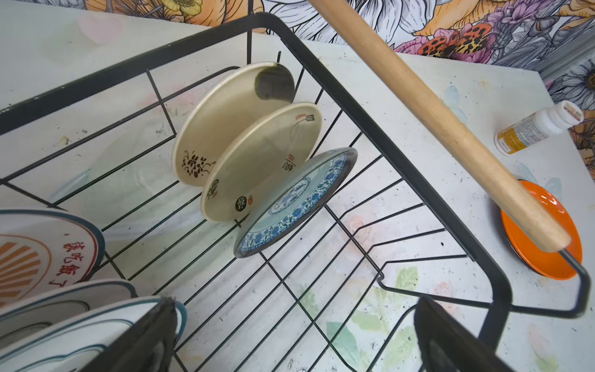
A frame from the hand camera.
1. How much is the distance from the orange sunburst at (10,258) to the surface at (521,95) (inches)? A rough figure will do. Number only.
33
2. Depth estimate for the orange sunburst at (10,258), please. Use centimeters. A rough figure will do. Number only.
18
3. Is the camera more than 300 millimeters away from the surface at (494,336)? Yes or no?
no
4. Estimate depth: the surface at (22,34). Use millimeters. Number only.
305
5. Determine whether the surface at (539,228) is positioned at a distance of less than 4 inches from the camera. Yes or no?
no
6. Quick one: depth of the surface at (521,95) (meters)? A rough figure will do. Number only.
0.54
